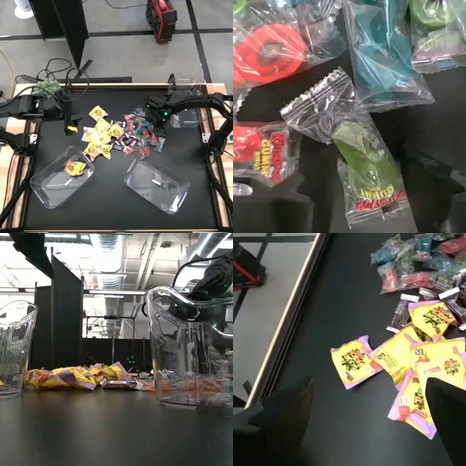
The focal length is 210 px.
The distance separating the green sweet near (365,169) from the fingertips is 0.7 inches.
